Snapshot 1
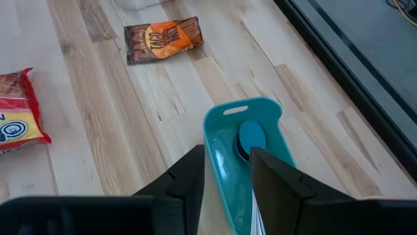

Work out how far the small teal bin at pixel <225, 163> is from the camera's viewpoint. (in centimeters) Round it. 28 centimeters.
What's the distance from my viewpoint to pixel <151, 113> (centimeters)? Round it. 30 centimeters.
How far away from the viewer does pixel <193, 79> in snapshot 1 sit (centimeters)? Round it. 33 centimeters.
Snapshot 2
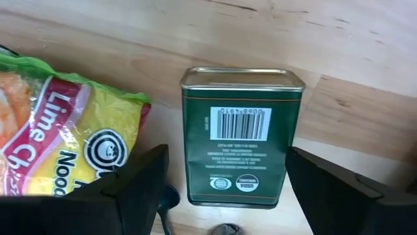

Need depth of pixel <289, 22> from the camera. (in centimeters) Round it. 11 centimeters.
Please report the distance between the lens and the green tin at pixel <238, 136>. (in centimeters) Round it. 11 centimeters.
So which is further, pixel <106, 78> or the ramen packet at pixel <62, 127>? Pixel <106, 78>.
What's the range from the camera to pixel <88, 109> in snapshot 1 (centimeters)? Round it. 28 centimeters.
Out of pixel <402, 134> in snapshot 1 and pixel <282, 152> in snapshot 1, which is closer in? Pixel <282, 152> in snapshot 1.
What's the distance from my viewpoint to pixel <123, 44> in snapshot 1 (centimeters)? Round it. 34 centimeters.
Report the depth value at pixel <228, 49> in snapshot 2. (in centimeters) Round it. 12 centimeters.
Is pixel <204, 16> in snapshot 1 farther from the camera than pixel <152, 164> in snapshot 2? Yes.
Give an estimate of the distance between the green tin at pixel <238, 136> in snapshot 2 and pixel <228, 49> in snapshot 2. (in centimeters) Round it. 5 centimeters.
